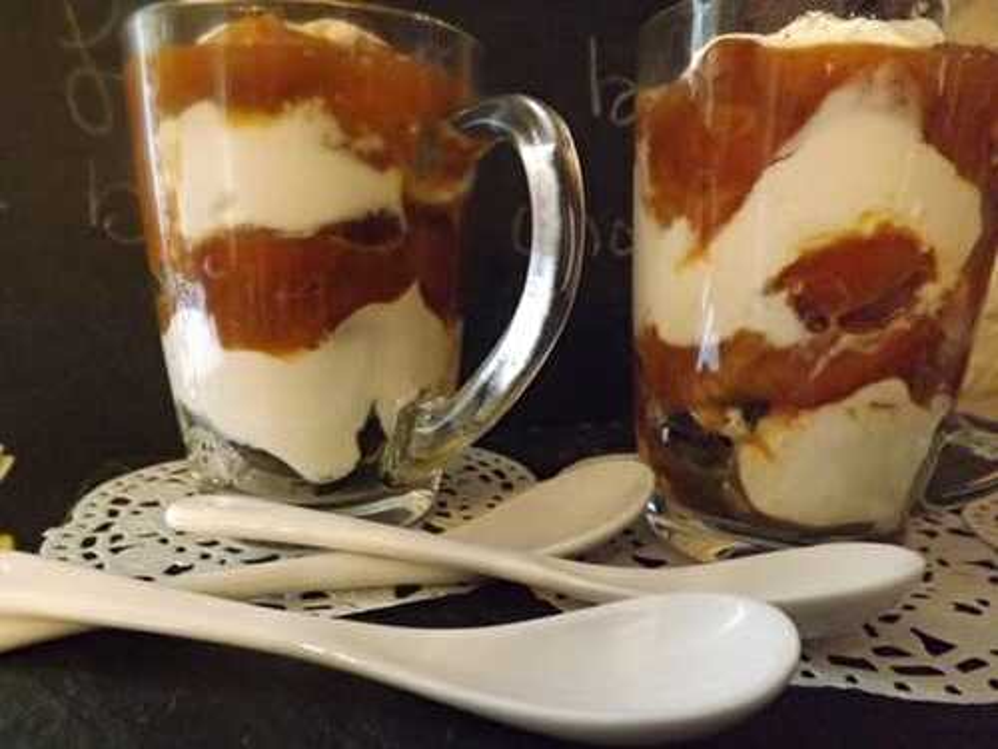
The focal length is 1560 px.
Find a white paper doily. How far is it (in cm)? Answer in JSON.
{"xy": [168, 552], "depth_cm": 26.6}
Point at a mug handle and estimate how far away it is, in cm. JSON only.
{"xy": [533, 304], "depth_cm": 27.3}
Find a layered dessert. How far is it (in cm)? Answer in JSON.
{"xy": [300, 234], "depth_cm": 26.7}
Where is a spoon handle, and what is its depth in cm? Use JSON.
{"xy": [378, 544], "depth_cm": 25.1}
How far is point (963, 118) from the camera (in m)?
0.25
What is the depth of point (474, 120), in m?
0.28
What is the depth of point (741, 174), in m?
0.26
